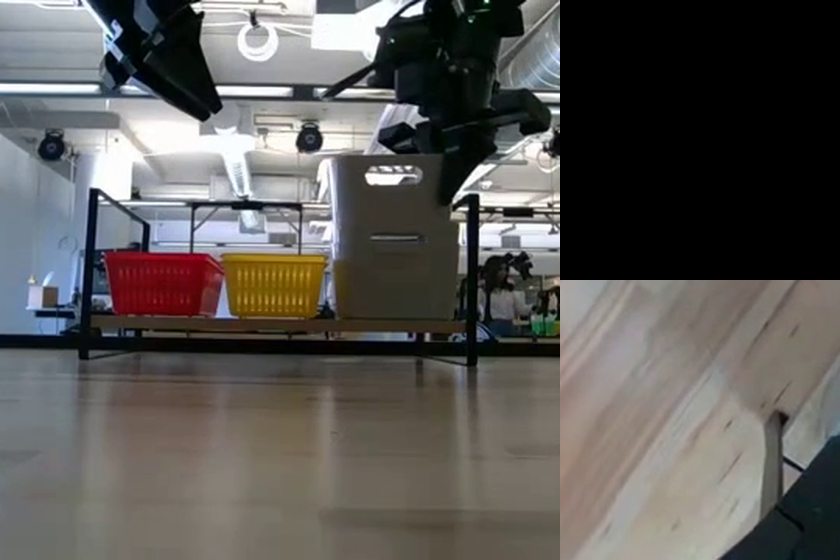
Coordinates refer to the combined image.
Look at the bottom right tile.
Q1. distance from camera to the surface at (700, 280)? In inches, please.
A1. 10.5 inches.

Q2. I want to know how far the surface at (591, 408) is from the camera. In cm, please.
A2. 28.3 centimetres.

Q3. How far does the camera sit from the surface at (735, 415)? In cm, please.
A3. 27.9 centimetres.

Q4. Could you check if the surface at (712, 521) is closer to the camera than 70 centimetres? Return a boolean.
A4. True

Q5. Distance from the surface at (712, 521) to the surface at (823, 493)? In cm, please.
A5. 21.7 centimetres.

